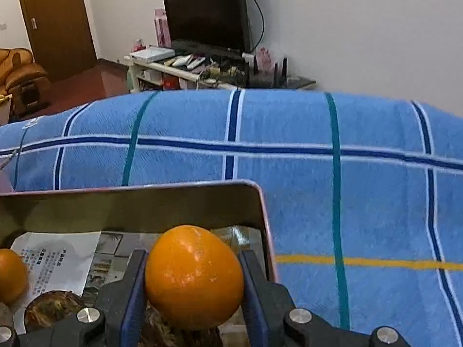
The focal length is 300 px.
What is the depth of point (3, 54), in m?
2.840
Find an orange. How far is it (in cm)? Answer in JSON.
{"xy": [194, 280], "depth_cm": 9.4}
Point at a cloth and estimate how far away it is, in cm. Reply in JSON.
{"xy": [415, 219], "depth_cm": 16.9}
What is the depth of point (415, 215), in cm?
17.0
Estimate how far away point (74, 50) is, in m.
3.727
